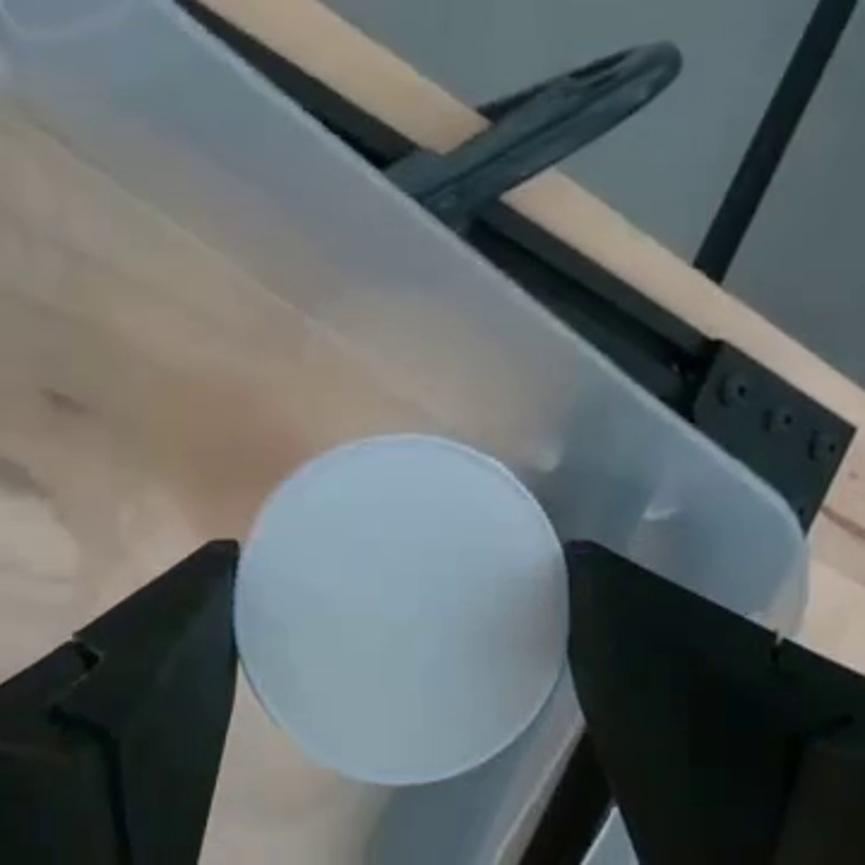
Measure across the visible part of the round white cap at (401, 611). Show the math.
True size ≈ 4.5 cm
Edge pixels: (401, 436), (401, 786)
Size in pixels = 786 - 436 = 350 px
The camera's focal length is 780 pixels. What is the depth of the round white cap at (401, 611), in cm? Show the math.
Depth = focal length · true size / size in pixels = 780 · 4.5 / 350 = 10.0 cm
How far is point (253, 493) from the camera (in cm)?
19.0
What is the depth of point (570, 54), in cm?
103.0
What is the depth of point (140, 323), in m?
0.175
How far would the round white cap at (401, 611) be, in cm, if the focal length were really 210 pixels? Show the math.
Depth = focal length · true size / size in pixels = 210 · 4.5 / 350 = 2.7 cm
